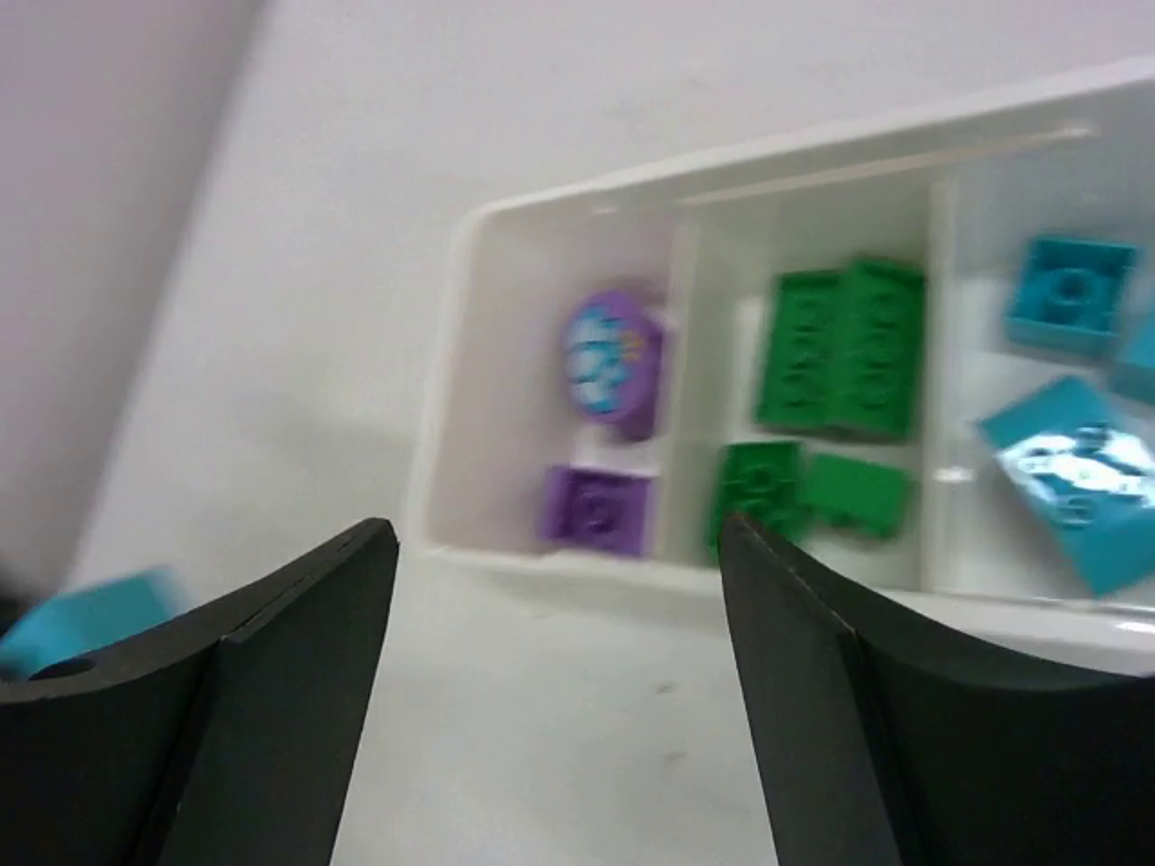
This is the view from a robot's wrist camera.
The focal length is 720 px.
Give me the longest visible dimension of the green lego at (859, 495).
Roughly 3.3 cm
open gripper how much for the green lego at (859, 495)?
Roughly 2.2 cm
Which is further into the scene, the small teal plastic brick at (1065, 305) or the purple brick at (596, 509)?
The purple brick
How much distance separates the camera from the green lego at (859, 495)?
Roughly 23.7 cm
